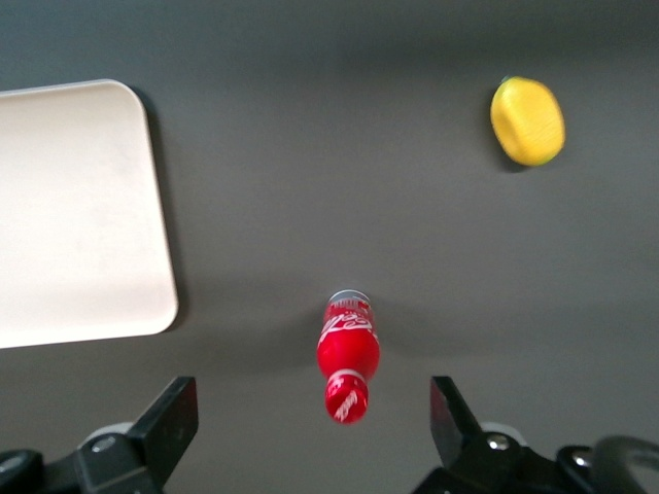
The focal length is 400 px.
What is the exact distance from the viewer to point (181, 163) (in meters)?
0.394

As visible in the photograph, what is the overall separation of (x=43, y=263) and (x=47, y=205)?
0.062 metres

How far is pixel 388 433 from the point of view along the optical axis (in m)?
0.433

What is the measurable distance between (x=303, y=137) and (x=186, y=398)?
302 millimetres

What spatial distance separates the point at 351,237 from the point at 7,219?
354 mm

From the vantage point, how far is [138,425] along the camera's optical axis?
0.357 feet

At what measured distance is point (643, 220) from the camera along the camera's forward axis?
396 mm

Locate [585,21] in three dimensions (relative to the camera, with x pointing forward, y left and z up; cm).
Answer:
(37.1, -23.7, 21.4)

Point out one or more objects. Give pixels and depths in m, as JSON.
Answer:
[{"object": "bottle", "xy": [348, 355], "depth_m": 0.269}, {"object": "pale pinkish-white tray", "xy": [72, 206], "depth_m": 0.402}]

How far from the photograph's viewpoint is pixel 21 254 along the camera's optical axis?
0.410 metres

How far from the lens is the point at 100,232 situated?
40.5 cm

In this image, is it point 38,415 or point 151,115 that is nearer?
point 151,115

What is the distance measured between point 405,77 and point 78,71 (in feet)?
1.041

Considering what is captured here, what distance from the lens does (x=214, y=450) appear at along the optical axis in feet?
1.441

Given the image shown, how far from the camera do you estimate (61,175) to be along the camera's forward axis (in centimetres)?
39.7

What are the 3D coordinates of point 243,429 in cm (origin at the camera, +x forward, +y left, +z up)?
(43.5, 10.0, -20.1)

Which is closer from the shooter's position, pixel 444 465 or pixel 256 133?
pixel 444 465
